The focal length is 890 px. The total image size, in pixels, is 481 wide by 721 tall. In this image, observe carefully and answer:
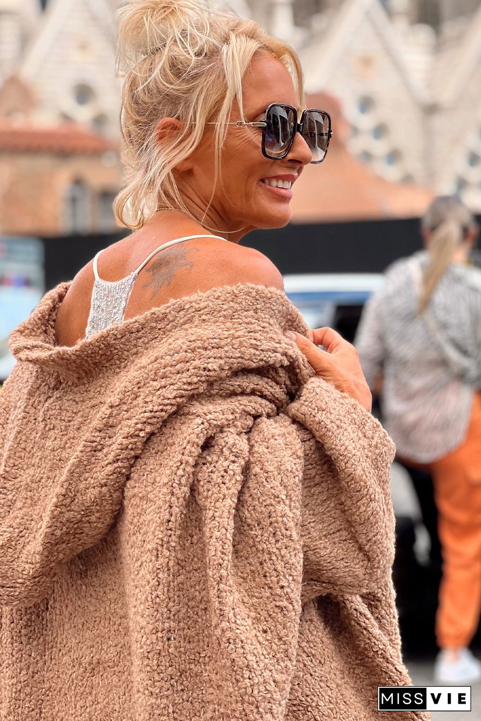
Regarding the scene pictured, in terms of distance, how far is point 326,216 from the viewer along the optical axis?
13.0 meters

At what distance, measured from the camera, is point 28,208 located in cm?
1152

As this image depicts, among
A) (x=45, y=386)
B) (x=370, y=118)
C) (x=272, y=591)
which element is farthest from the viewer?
(x=370, y=118)

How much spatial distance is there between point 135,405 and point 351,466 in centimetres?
33

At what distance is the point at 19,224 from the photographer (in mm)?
11508

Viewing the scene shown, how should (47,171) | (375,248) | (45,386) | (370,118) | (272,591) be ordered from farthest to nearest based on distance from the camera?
(370,118), (47,171), (375,248), (45,386), (272,591)

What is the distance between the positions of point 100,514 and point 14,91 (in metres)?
11.2

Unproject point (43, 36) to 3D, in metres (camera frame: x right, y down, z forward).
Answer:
(-2.67, -4.38, 12.02)

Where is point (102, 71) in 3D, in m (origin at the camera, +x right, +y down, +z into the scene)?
(-1.93, -4.04, 12.46)

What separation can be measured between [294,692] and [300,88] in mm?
1038

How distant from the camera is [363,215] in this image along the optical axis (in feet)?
44.0

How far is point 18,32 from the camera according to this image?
38.5 ft

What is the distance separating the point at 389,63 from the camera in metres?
14.8

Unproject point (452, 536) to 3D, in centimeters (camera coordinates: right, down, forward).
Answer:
(98, 81, 411)

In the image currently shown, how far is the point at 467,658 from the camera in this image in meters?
4.05

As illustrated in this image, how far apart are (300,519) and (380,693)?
0.38m

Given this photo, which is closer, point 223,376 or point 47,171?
point 223,376

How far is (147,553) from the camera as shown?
4.07 ft

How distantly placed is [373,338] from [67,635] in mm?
3070

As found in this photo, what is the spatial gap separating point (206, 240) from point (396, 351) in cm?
292

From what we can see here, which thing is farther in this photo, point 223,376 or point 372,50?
point 372,50

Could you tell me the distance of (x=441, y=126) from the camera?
14.9 metres

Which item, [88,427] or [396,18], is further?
[396,18]
